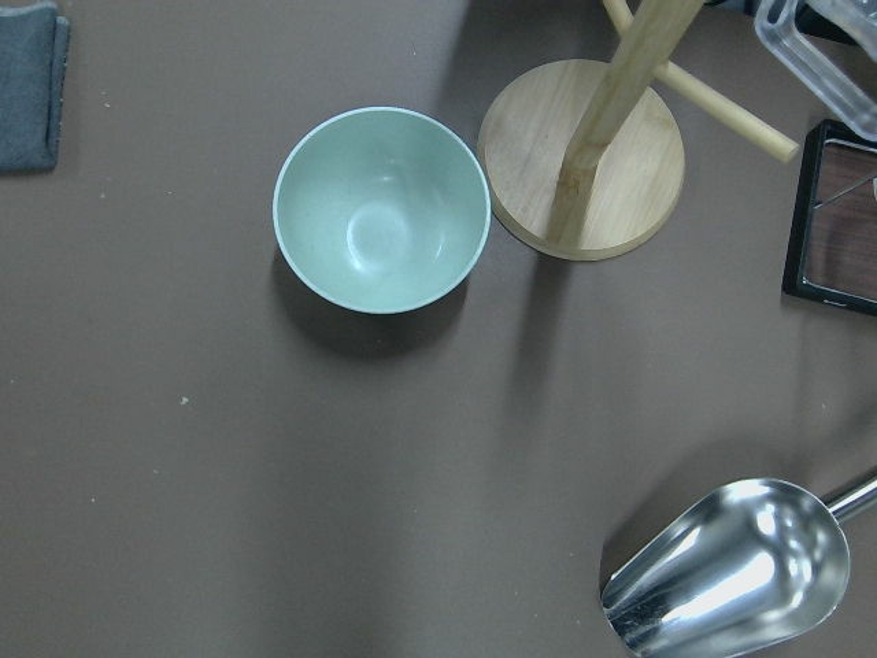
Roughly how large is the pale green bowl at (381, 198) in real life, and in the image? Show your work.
True size ≈ 13.3 cm
Edge pixels: (273, 210), (489, 210)
Size in the image = 489 - 273 = 216 px
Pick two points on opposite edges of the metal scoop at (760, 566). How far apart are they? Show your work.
True size ≈ 13.7 cm
Edge pixels: (613, 575), (848, 562)
Size in the image = √((848 - 613)² + (575 - 562)²) = 235 px
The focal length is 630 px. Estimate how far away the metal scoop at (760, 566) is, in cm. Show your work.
Depth = focal length · true size / size in the image = 630 · 13.7 / 235 = 36.7 cm
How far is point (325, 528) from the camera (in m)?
0.41
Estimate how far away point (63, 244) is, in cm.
43.6
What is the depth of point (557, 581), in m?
0.41
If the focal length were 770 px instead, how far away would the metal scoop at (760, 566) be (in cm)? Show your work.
Depth = focal length · true size / size in the image = 770 · 13.7 / 235 = 44.9 cm
